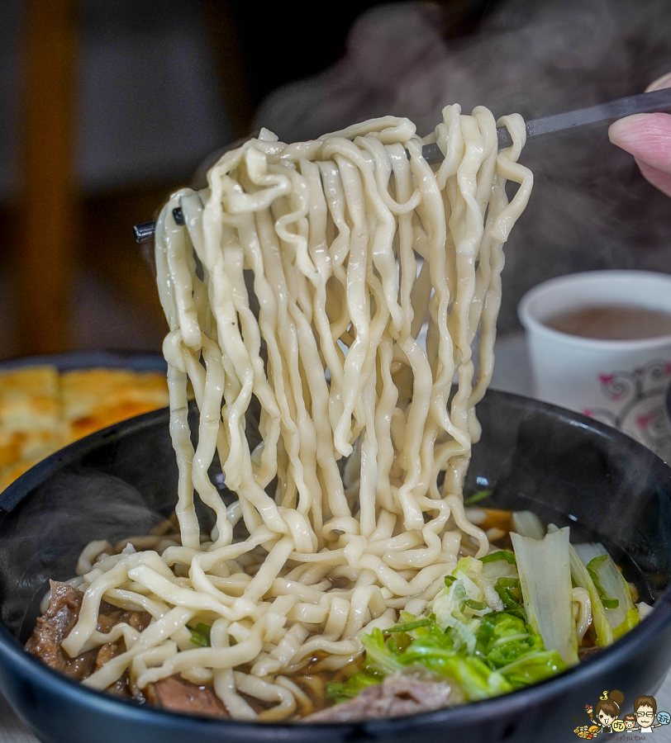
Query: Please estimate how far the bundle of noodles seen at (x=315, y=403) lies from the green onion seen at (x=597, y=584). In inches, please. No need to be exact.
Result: The actual distance between the bundle of noodles seen at (x=315, y=403) and the green onion seen at (x=597, y=584) is close to 4 in.
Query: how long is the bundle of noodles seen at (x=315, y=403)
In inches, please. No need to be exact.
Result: At its longest, the bundle of noodles seen at (x=315, y=403) measures roughly 7 in.
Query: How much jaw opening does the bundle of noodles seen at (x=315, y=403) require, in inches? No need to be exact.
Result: A grasp on the bundle of noodles seen at (x=315, y=403) requires a jaw opening of about 3 in.
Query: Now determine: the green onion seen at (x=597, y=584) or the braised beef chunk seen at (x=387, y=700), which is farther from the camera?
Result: Of the green onion seen at (x=597, y=584) and the braised beef chunk seen at (x=387, y=700), the one farther from the camera is the green onion.
